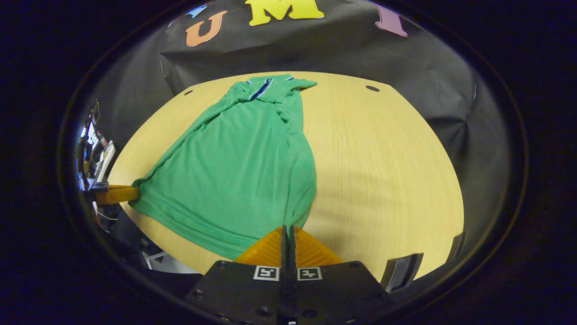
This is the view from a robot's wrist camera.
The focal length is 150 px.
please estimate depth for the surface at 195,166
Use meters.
0.211 m

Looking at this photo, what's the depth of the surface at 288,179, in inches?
7.6 in

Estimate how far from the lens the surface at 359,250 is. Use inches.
5.2 in

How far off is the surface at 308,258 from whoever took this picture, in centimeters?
8.4 cm

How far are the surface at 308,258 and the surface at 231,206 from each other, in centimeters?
12.9 cm

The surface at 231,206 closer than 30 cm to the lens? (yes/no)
Yes

